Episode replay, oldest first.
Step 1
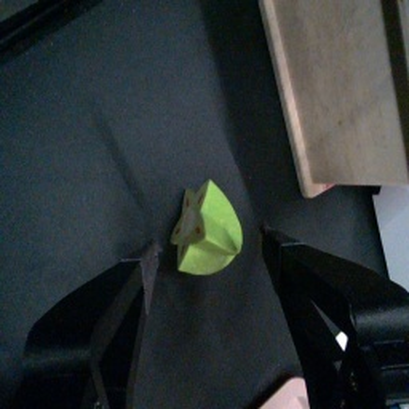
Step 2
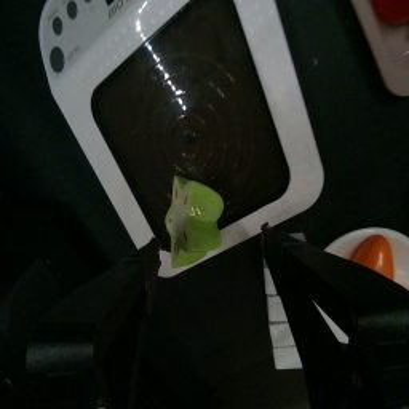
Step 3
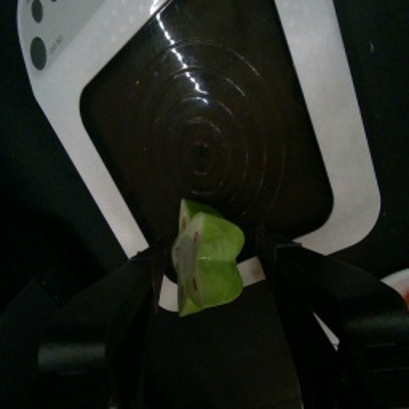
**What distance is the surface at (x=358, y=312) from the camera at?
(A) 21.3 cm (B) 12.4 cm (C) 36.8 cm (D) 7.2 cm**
D

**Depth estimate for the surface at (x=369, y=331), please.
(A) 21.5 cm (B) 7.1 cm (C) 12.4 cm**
B

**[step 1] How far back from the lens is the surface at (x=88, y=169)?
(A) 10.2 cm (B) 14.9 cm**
B

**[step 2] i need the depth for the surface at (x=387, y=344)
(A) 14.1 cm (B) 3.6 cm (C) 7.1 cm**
C

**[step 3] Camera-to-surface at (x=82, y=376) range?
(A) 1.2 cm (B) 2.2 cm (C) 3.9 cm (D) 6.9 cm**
D

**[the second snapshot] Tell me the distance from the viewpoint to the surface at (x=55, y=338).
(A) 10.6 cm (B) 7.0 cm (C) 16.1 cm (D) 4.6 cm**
B

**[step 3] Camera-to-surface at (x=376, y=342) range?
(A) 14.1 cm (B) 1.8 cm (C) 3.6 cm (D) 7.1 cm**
D

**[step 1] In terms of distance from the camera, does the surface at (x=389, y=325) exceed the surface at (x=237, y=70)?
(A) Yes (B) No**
B

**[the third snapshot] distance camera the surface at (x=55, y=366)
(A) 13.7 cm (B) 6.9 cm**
B

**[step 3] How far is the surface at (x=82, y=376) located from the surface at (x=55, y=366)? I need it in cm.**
0.8 cm

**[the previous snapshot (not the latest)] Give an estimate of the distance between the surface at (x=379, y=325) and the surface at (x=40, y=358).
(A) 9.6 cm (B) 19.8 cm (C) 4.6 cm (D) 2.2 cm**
A

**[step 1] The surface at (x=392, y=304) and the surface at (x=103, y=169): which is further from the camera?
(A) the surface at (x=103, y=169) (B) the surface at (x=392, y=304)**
A

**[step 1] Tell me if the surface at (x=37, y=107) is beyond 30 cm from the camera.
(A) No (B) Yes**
A

